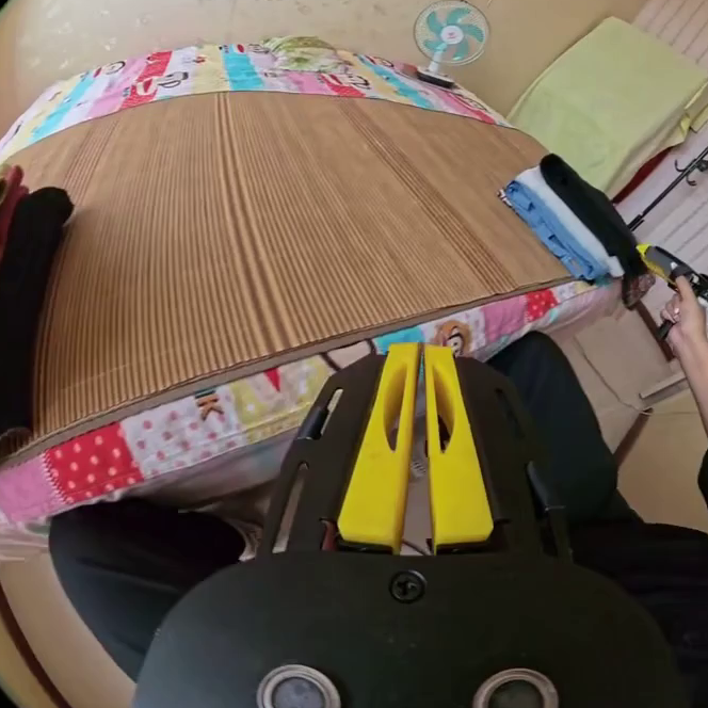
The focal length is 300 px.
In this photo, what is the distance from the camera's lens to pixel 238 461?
0.28 m

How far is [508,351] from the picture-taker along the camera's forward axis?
406 millimetres

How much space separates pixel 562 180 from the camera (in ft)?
1.50

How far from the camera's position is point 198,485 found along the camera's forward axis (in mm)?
293

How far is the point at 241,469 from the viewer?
298mm

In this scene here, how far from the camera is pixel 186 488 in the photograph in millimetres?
288

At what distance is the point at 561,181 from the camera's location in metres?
0.46

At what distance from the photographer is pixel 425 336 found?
0.33m
